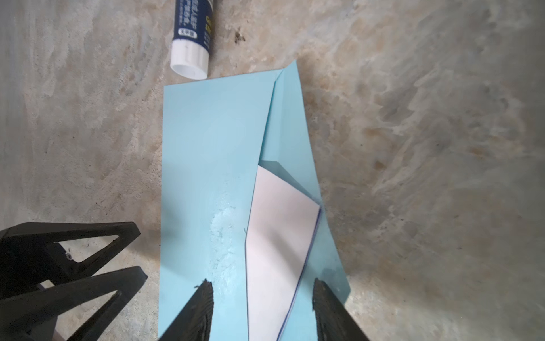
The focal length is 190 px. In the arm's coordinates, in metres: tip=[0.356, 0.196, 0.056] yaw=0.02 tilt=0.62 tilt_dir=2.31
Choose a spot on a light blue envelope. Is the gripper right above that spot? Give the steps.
Light blue envelope: at (235, 121)
Going straight down, the gripper lands at: (283, 264)
Offset right in the image ≈ -0.036 m
Offset up in the image ≈ 0.092 m
Image right, in the arm's axes = (cos(yaw), sin(yaw)) = (cos(0.02), sin(0.02)) = (1.000, 0.020)
Image up, in the arm's axes = (-sin(yaw), cos(yaw)) = (-0.020, 1.000)
Move = offset right · image right + offset up · image up = -0.036 · (1.000, 0.020) + 0.092 · (-0.020, 1.000) = (-0.038, 0.091) m
New position = tip + move = (0.356, 0.196) + (-0.038, 0.091) = (0.318, 0.287) m
Length of the move = √((-0.038)² + 0.091²) = 0.099 m
Lined up (within 0.02 m)? 0.099 ≥ 0.02, so no
